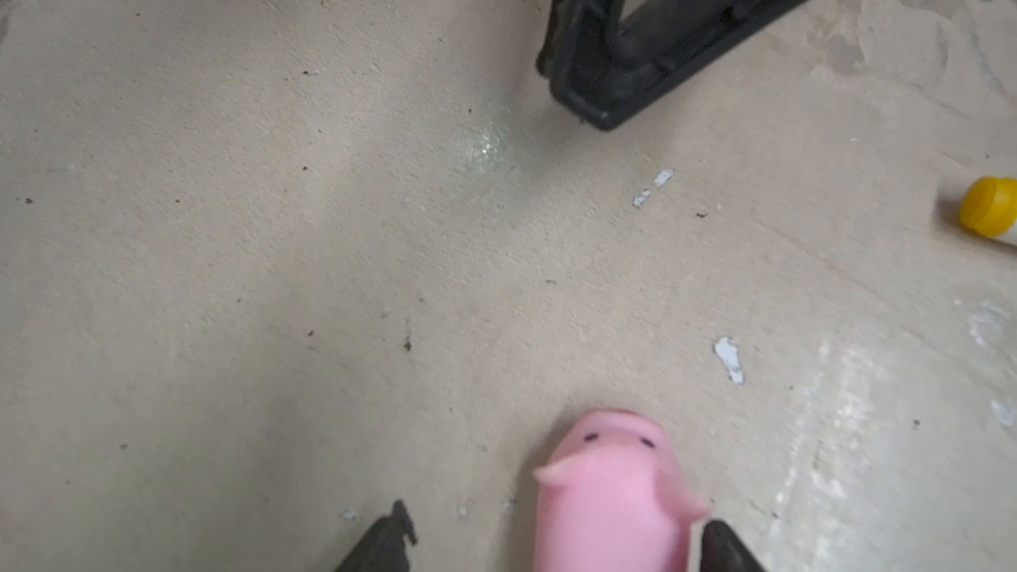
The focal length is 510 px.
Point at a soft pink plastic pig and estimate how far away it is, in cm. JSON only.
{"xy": [620, 509], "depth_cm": 9.3}
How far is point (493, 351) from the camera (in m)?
0.13
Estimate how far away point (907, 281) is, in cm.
13.5
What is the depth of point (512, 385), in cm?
12.8
